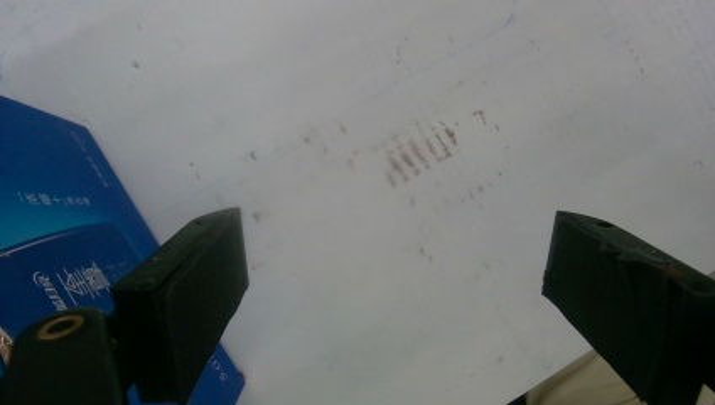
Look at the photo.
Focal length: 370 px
- Quick one: depth of the spot at x=21, y=221 (cm)?
- ~17.9 centimetres
- Which is further off, the spot at x=125, y=196 or the spot at x=639, y=95?
- the spot at x=639, y=95
- Using depth, how far is the spot at x=125, y=196 from the spot at x=21, y=221 (cm)?
- ~11.3 centimetres
- What is the distance between the camera and the spot at x=118, y=242 (cm)?
- ~24.5 centimetres
- depth of the spot at x=118, y=81
Report lengths in cm.
- ~29.5 centimetres
